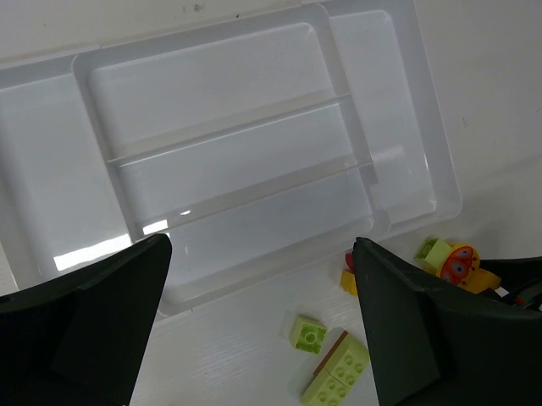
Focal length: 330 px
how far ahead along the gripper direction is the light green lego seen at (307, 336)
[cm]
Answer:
Along the gripper's pointing direction, the light green lego seen at (307, 336) lies ahead of the fingertips by 4.1 cm.
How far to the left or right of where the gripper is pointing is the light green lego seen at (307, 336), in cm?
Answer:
Relative to the jaws, the side-to-side position of the light green lego seen at (307, 336) is 4.7 cm right.
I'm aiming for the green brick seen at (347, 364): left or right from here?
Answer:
To bring the tool in line with the green brick seen at (347, 364), nudge it right.
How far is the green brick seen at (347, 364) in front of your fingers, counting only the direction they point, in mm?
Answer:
To be level with the green brick seen at (347, 364), the gripper must still advance 16 mm.
